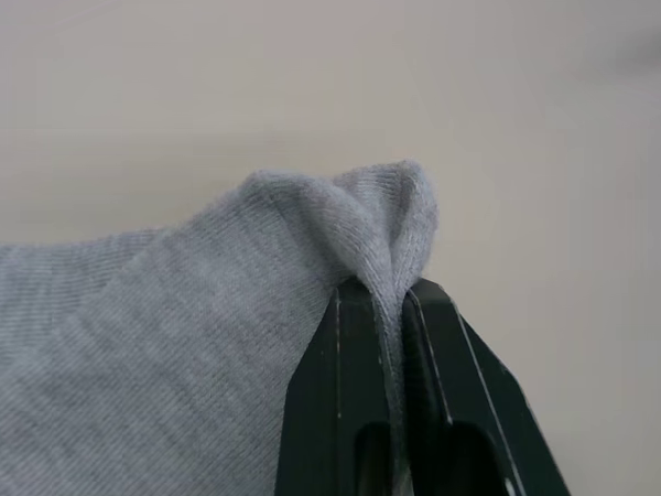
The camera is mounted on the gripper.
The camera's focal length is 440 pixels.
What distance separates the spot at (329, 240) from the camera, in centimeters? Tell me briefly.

Relative to the camera, the spot at (329, 240) sits at a depth of 8.8 cm.

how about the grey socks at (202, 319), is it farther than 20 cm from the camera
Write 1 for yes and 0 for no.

0

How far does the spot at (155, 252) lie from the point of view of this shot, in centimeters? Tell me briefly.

The z-distance from the camera to the spot at (155, 252) is 9.2 cm.

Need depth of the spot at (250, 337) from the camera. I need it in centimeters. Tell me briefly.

The spot at (250, 337) sits 8.7 cm from the camera.

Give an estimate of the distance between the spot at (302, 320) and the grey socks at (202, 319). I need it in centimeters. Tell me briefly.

The Euclidean distance from the spot at (302, 320) to the grey socks at (202, 319) measures 2.0 cm.

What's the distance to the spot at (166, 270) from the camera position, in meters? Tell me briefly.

The distance from the camera to the spot at (166, 270) is 0.090 m.

